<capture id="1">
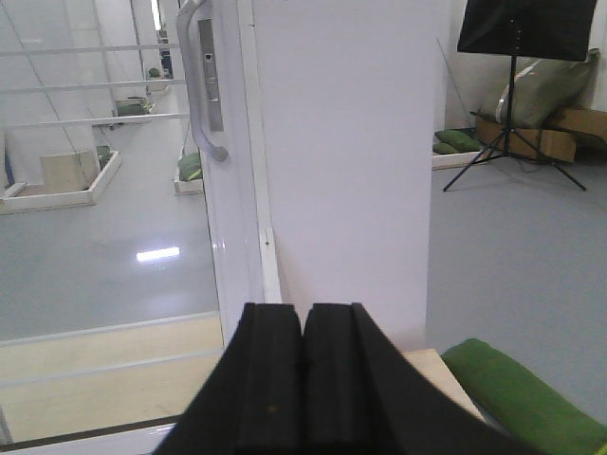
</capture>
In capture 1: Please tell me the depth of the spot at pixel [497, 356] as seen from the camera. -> 4.5 feet
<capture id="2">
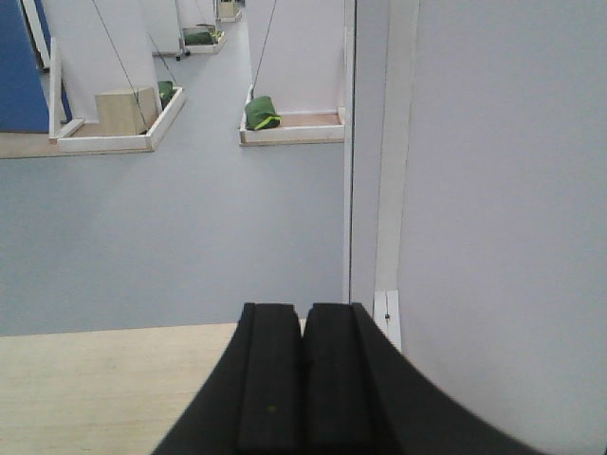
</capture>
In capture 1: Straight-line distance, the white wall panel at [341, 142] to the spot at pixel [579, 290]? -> 4.4 feet
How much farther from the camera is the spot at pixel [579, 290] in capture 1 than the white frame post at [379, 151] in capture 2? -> 4.3 feet
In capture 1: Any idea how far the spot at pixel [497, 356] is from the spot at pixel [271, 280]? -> 2.5 feet
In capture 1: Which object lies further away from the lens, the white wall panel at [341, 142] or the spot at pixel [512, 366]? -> the spot at pixel [512, 366]
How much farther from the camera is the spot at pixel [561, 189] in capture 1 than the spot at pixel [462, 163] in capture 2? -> 7.8 feet
